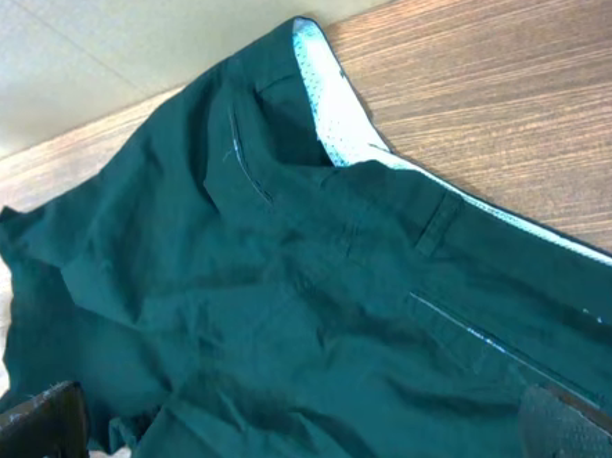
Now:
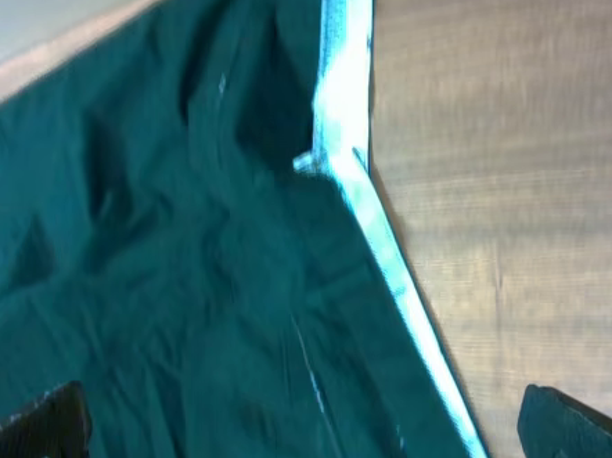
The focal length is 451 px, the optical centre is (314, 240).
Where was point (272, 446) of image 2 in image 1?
out of view
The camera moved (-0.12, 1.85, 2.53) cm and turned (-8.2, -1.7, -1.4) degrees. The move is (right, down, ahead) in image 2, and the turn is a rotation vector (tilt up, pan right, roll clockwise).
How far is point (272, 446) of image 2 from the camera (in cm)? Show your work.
In image 1: out of view, so can't triangulate
Estimated depth ≈ 32.4 cm
